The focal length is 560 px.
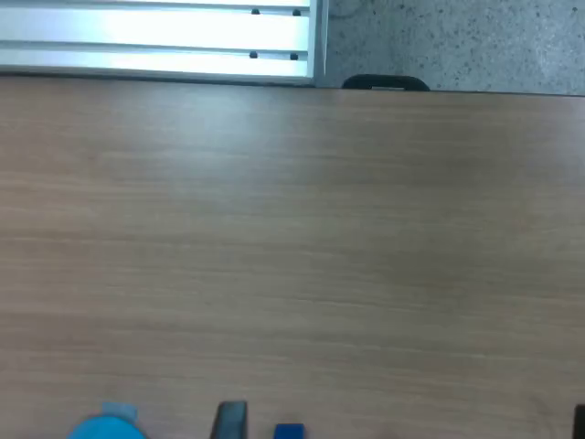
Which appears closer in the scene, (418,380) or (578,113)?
(578,113)

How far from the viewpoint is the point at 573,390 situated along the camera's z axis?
1.609ft

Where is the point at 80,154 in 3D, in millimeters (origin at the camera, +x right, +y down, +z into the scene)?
(-182, -58, 485)

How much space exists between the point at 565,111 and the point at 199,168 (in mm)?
303

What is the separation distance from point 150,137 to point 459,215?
0.270 m

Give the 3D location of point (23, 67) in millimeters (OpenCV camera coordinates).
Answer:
(-208, -120, 438)

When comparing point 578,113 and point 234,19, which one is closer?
point 234,19

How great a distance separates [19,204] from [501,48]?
999 millimetres

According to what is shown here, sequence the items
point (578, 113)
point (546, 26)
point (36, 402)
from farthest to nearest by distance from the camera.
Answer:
point (546, 26) > point (36, 402) > point (578, 113)

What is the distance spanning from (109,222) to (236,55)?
7.38 inches

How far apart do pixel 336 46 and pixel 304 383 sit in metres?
0.857

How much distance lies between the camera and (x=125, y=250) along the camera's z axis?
0.496 meters

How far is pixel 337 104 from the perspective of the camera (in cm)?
46.4

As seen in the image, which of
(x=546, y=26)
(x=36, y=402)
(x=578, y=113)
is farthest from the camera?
(x=546, y=26)

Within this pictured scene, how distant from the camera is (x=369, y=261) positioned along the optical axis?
483 millimetres

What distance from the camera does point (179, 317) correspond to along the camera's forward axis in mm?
503

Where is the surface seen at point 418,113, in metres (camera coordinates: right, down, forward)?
(0.104, -0.088, 0.461)

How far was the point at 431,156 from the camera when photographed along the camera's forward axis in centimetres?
46.6

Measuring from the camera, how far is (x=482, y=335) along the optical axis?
48.7 centimetres

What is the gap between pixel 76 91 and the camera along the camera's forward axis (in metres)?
0.477

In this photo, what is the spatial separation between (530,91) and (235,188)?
904mm

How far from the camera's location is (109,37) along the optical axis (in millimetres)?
423

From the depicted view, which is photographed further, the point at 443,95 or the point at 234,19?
the point at 443,95
